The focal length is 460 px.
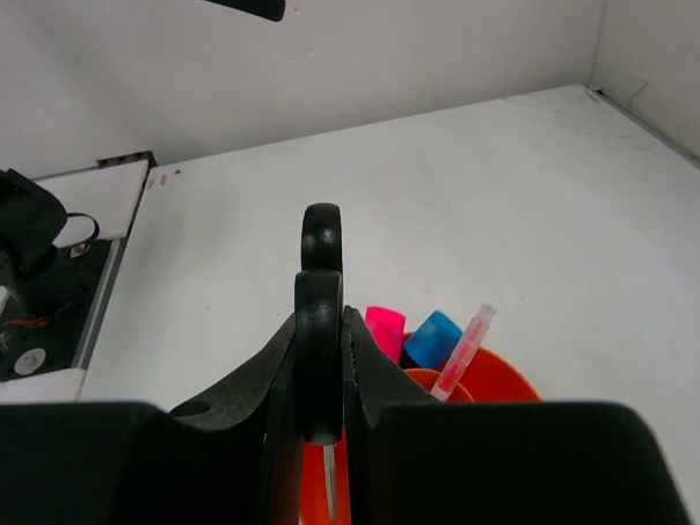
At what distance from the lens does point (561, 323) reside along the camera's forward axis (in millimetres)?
405

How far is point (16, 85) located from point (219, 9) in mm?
313

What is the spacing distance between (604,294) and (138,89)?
66.5 centimetres

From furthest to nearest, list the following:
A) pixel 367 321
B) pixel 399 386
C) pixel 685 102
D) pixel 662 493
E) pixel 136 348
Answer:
pixel 685 102, pixel 136 348, pixel 367 321, pixel 399 386, pixel 662 493

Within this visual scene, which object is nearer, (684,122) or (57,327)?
(57,327)

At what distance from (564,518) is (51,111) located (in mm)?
826

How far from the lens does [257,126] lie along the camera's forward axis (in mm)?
730

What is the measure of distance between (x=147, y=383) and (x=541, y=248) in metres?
0.408

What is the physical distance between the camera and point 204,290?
1.624 ft

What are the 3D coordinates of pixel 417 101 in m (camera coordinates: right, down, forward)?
(0.110, -0.262, 0.743)

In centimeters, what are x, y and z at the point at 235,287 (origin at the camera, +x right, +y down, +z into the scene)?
(-12.3, 2.7, 49.2)

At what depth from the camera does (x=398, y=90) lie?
0.727 meters

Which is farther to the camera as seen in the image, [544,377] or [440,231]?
[440,231]

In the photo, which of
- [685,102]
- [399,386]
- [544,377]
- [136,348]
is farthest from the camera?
[685,102]

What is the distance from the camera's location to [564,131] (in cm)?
63.3

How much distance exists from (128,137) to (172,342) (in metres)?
0.421

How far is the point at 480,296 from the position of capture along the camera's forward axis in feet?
1.444

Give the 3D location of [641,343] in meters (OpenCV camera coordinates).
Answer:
(0.243, 0.068, 0.381)

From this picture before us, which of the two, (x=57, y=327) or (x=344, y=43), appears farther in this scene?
(x=344, y=43)

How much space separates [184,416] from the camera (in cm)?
6.6

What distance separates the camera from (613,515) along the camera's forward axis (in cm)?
2.9

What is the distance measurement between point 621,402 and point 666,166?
346 millimetres

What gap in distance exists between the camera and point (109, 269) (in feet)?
1.775
